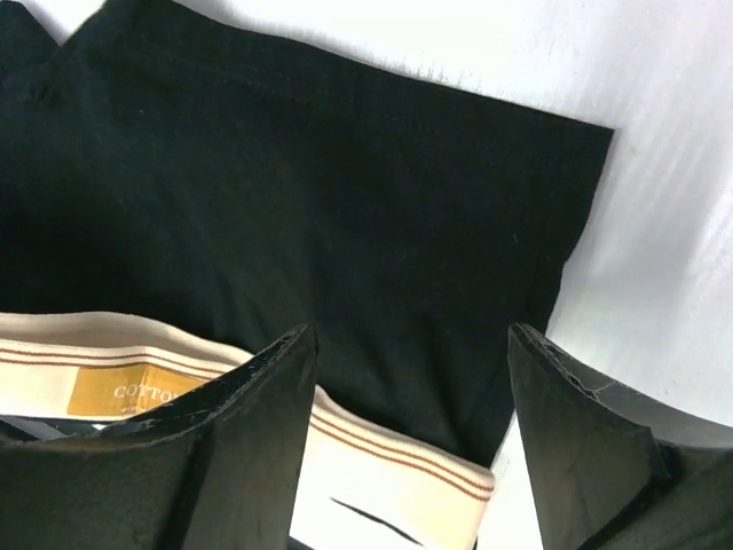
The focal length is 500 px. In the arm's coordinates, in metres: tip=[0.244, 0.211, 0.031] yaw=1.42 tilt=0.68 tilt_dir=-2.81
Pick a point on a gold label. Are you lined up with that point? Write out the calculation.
Gold label: at (116, 390)
Spot straight below the gripper: (425, 316)
Error right in the picture ≈ -0.124 m
Error up in the picture ≈ -0.041 m
Picture right, in the arm's axes = (cos(yaw), sin(yaw)) = (cos(1.42), sin(1.42)) = (0.150, 0.989)
Picture up, in the arm's axes = (-sin(yaw), cos(yaw)) = (-0.989, 0.150)
Move = error right · picture right + error up · picture up = -0.124 · (0.150, 0.989) + (-0.041) · (-0.989, 0.150) = (0.022, -0.129) m
Goal = tip + move = (0.244, 0.211) + (0.022, -0.129) = (0.266, 0.082) m
Length of the move = √(0.022² + (-0.129)²) = 0.131 m
Lined up (within 0.02 m)? 0.131 ≥ 0.02, so no
